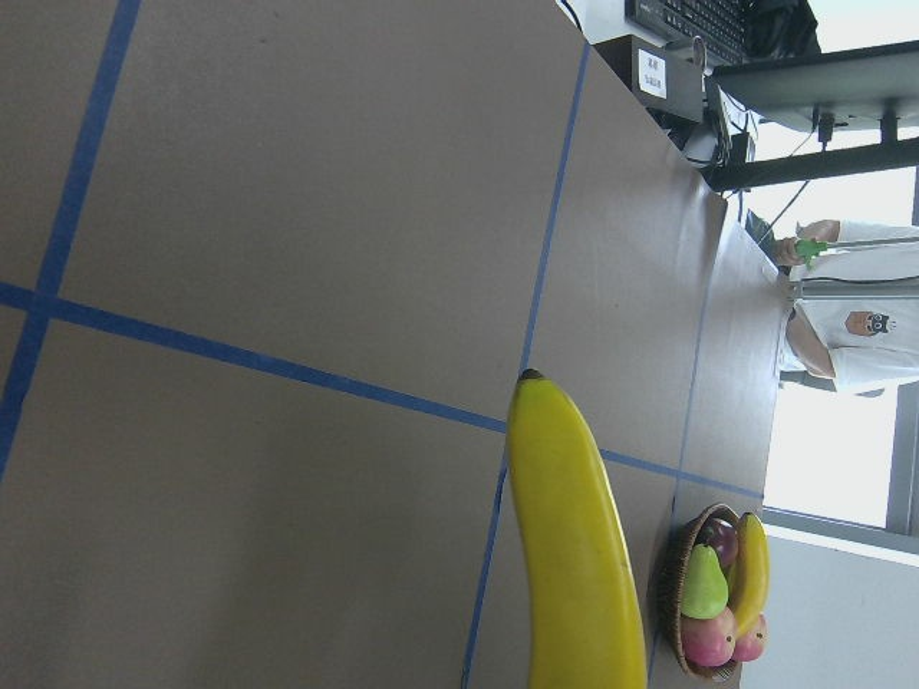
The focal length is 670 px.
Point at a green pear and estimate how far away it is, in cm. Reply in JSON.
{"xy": [704, 584], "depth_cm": 83.0}
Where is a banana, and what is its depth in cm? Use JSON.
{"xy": [585, 616], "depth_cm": 20.6}
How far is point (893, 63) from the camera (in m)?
0.767
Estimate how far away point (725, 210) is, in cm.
97.9
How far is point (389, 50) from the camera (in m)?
0.472
